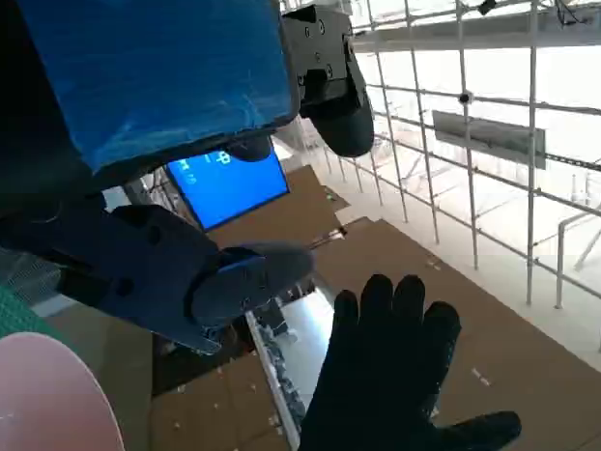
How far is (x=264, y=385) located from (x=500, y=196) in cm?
233.8

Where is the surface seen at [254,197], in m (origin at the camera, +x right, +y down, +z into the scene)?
(-0.171, -0.104, 1.413)

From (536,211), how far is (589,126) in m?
0.743

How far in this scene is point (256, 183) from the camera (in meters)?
1.395

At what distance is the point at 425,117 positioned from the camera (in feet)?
11.681

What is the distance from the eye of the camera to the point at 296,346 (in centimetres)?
290.0

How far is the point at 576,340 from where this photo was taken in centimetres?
237.0

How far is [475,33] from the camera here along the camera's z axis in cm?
261.9

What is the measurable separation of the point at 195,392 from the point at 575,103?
9.685 ft

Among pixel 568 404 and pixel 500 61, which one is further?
pixel 500 61

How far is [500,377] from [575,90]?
1.726 meters

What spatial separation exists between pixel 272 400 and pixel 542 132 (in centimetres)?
247.3

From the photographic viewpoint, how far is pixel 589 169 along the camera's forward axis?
234.2 cm

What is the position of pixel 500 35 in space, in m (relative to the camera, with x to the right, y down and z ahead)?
(1.306, -1.241, 2.448)

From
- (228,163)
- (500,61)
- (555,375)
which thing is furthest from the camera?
(500,61)

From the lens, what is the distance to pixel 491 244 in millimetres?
3268

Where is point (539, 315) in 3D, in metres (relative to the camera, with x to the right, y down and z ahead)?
(1.664, 0.626, 2.613)

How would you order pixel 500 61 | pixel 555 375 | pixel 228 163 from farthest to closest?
pixel 500 61, pixel 555 375, pixel 228 163

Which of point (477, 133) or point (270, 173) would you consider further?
point (477, 133)

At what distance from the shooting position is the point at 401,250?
3.284 meters

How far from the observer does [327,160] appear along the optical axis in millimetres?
5009

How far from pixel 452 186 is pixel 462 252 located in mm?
617
